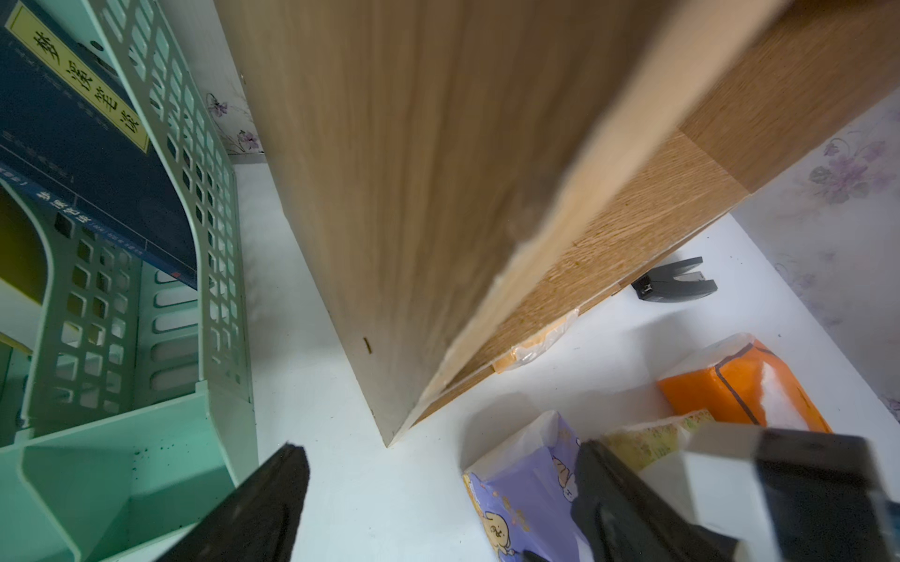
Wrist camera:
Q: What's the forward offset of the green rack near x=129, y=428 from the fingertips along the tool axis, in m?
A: 0.071 meters
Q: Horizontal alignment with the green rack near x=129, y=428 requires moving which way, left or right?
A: left
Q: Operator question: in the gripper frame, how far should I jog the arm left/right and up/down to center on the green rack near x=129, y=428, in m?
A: 0.195 meters to the left, then 0.077 meters down
